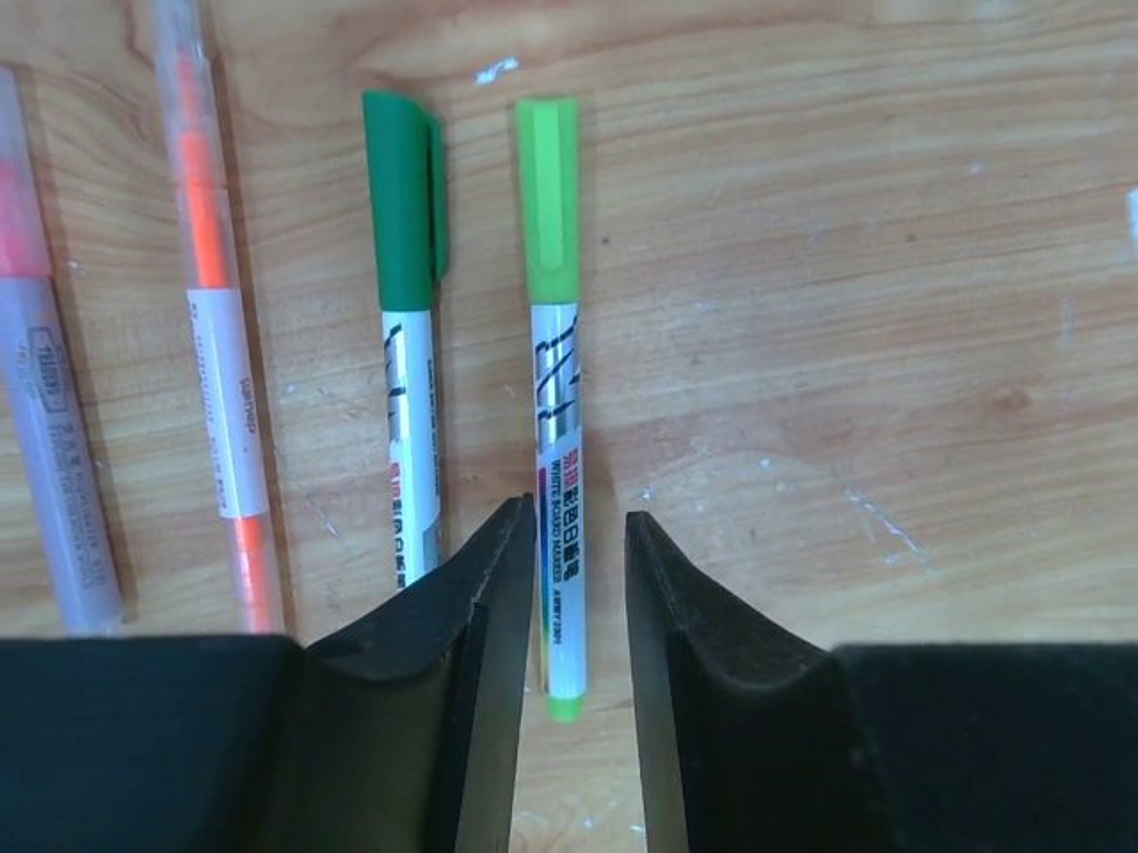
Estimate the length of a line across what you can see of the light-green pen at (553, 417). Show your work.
True span ≈ 14.2 cm
Edges: (546, 98), (561, 718)
Apparent span = √((561 − 546)² + (718 − 98)²) = 620 px
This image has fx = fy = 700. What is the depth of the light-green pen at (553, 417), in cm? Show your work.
Distance from the camera = focal length × true span / apparent span = 700 × 14.2 / 620 = 16.0 cm
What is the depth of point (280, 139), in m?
0.142
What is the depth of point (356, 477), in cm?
15.9
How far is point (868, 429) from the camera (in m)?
0.168
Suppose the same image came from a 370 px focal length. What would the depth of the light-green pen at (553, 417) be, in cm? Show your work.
Distance from the camera = focal length × true span / apparent span = 370 × 14.2 / 620 = 8.5 cm
